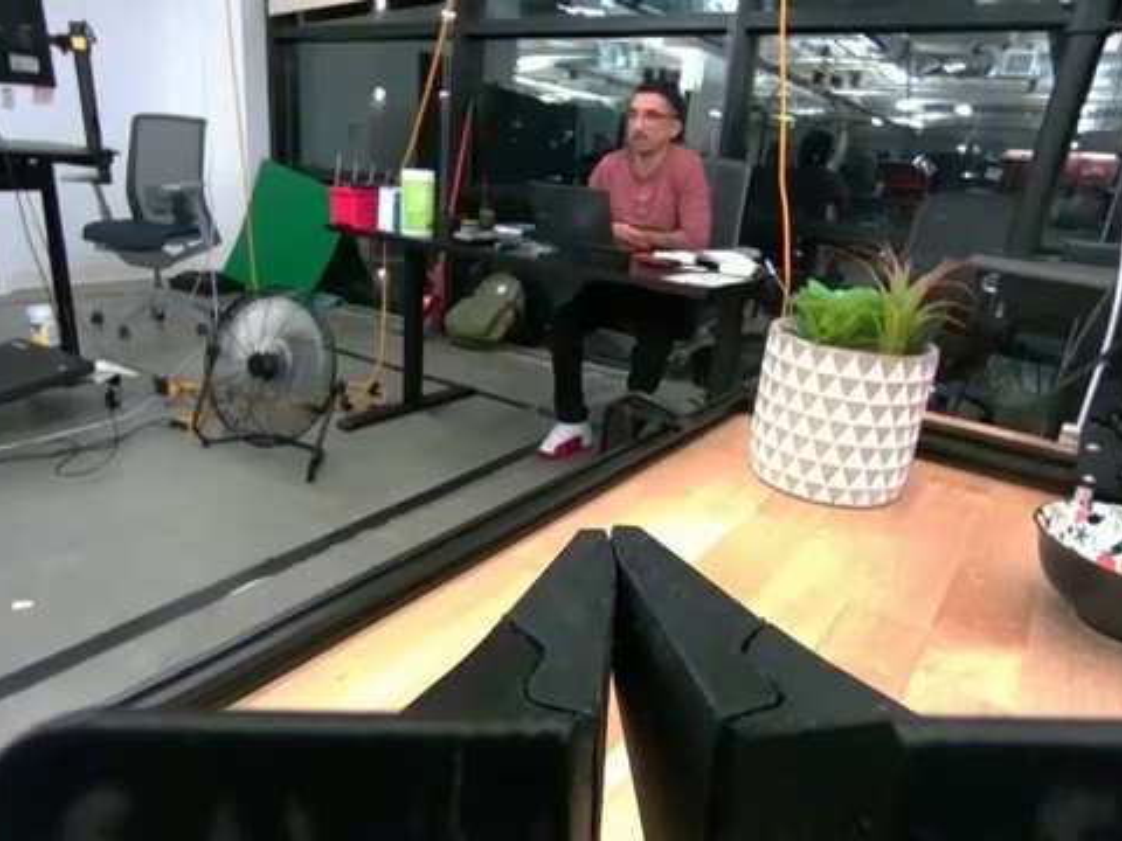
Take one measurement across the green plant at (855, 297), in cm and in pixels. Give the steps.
Real size ~ 12.1 cm
Edges: (797, 289), (954, 312)
Size in pixels = sqrt((954 - 797)**2 + (312 - 289)**2) = 159 px
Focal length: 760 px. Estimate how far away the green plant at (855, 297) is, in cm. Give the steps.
Distance from the camera = focal length * real size / size in pixels = 760 * 12.1 / 159 = 57.8 cm
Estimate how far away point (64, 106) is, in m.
3.372
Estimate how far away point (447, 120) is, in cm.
345.8
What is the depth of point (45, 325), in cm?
308.8
